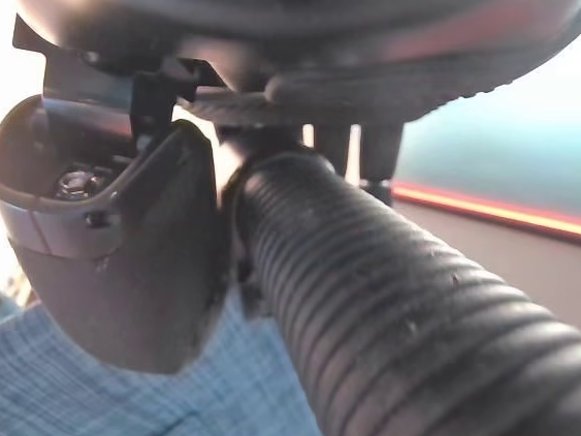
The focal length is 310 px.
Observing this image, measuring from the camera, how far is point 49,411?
102mm

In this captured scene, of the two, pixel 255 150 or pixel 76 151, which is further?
pixel 255 150

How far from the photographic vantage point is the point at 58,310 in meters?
0.067

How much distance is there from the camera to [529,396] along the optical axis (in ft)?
0.121

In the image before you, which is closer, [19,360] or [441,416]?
[441,416]

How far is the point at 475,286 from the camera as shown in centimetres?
5.1

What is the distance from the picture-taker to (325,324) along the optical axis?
0.170 feet

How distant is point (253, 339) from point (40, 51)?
13.1 centimetres

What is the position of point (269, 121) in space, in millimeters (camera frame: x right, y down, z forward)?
(-5, -23, 76)

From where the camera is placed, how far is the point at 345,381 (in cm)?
4.5

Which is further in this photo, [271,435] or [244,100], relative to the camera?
[271,435]

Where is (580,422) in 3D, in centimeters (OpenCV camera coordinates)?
(3.2, 2.3, 3.3)

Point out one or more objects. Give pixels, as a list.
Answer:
- ribbed grip (395, 329)

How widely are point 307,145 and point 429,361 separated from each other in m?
0.065

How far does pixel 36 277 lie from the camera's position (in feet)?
0.206

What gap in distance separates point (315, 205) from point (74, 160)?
0.049 metres

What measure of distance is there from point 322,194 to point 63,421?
0.388ft

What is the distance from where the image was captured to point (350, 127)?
0.309 ft
